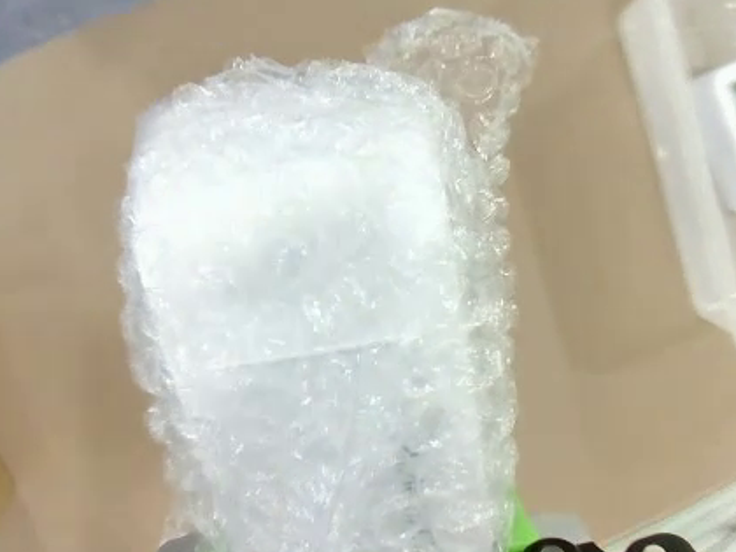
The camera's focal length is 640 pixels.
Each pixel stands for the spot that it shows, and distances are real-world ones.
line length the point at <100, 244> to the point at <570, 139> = 39.5 centimetres
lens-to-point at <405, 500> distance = 10.1 centimetres
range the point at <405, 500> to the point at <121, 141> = 44.7 centimetres
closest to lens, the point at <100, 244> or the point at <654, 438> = the point at <100, 244>
